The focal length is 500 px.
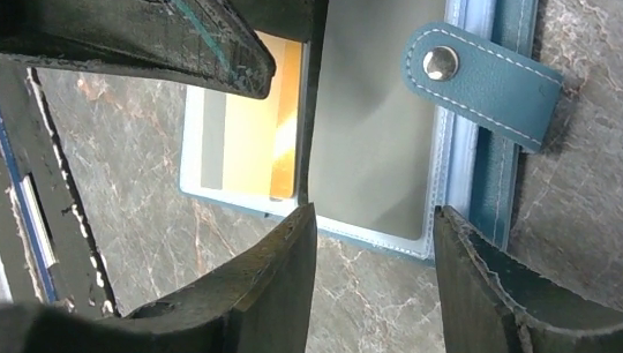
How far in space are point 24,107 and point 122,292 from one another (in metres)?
0.17

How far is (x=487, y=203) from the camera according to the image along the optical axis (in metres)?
0.14

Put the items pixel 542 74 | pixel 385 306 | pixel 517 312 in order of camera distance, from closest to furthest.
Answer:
pixel 517 312, pixel 542 74, pixel 385 306

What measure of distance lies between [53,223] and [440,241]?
0.30m

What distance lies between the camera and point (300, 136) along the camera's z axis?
0.19 metres

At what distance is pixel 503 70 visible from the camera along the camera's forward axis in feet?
0.42

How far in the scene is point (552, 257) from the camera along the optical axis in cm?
13.7

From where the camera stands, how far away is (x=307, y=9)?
7.00 inches

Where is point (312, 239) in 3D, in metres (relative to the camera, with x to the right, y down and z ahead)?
(0.001, 0.016, 0.132)

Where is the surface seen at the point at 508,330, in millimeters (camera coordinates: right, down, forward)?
(25, 19, 60)

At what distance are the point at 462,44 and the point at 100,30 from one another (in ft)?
0.33

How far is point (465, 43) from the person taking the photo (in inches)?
5.19

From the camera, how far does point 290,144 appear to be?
192 mm

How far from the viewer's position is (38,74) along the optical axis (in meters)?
0.36

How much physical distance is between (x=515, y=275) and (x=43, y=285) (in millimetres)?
350

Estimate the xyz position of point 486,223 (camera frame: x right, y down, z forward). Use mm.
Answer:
(52, 14, 143)

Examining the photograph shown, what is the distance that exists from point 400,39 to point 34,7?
4.11 inches

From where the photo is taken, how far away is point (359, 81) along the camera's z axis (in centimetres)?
16.6

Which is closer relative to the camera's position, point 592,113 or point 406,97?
point 592,113

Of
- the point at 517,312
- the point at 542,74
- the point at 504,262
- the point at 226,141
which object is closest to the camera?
the point at 517,312

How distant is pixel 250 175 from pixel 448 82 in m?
0.10

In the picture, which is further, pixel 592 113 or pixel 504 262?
pixel 592 113

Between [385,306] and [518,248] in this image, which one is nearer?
[518,248]
